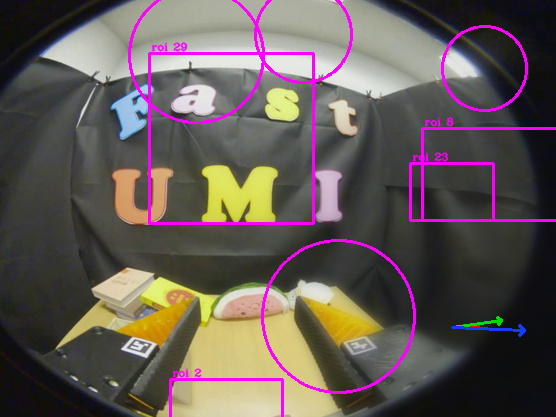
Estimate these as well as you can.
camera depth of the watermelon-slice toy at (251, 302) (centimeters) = 62.0
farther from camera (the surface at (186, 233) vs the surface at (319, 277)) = surface at (319, 277)
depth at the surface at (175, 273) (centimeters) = 80.3
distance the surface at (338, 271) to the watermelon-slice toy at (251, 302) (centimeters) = 64.6
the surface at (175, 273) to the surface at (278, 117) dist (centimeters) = 104.7
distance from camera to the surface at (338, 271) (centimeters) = 107.0
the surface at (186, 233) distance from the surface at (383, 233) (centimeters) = 117.0
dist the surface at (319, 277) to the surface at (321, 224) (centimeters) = 36.0
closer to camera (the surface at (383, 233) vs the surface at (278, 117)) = surface at (278, 117)
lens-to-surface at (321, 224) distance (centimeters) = 101.1
